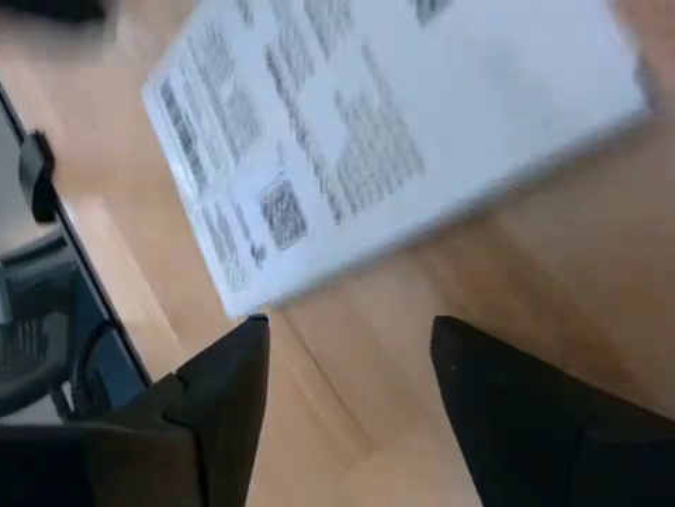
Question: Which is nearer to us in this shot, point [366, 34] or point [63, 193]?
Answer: Point [366, 34].

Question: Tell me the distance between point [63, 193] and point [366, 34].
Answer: 219 millimeters.

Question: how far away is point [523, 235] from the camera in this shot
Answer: 97 millimeters.

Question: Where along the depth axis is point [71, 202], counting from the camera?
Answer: 247 millimeters.

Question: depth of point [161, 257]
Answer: 194 millimeters.

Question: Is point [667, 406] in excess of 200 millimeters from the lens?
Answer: No.

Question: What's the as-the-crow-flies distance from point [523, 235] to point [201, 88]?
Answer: 109 millimeters.

